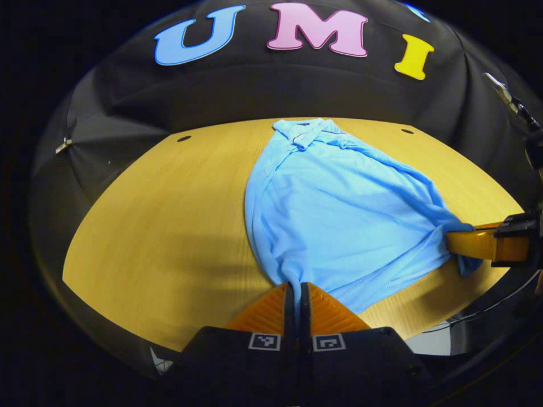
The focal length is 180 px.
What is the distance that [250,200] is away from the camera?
23.2 centimetres

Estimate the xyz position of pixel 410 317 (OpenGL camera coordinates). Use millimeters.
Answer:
(115, -115, -90)

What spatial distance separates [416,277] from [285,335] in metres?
0.143

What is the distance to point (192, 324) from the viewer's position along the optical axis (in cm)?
11.4

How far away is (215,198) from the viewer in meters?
0.251

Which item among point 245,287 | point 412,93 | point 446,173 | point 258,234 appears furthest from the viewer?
point 412,93

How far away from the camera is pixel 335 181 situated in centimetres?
25.2

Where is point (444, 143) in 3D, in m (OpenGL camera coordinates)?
(0.863, 0.371, -0.554)

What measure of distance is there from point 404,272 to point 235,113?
708mm

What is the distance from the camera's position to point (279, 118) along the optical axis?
0.619 metres

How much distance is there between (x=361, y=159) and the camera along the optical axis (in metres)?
0.297

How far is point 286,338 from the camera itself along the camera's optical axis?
0.064 meters

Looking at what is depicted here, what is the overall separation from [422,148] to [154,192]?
67.3cm

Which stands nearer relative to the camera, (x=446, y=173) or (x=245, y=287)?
(x=245, y=287)

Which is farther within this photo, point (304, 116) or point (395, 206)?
point (304, 116)

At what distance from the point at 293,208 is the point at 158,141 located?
741 millimetres

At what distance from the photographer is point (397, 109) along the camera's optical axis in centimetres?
52.6

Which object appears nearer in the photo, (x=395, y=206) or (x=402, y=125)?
(x=395, y=206)

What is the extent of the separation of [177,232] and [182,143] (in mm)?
421

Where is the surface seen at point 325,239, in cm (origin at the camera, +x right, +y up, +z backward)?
(5.4, -4.2, -17.5)

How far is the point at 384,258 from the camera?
0.143 metres

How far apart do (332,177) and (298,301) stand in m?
0.209

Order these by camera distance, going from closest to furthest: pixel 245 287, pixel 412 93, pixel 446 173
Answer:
pixel 245 287, pixel 446 173, pixel 412 93
